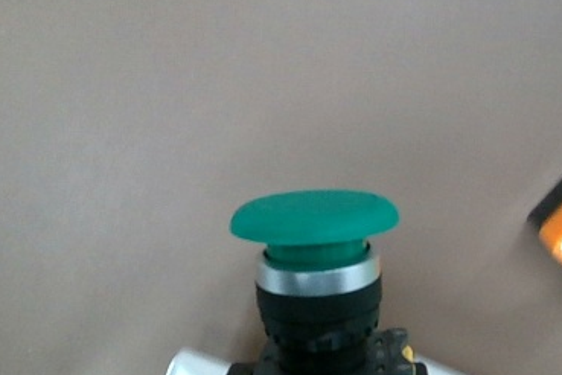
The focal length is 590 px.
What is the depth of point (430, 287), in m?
0.447
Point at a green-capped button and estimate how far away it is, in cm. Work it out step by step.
Location: (312, 229)
Edges: (232, 230), (386, 230)
Apparent size = 386 − 232 = 154 px
Actual size ≈ 3.6 cm
Distance from the camera = focal length × actual size ÷ apparent size = 590 × 3.6 ÷ 154 = 13.8 cm
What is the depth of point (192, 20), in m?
0.395
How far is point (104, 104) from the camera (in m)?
0.410
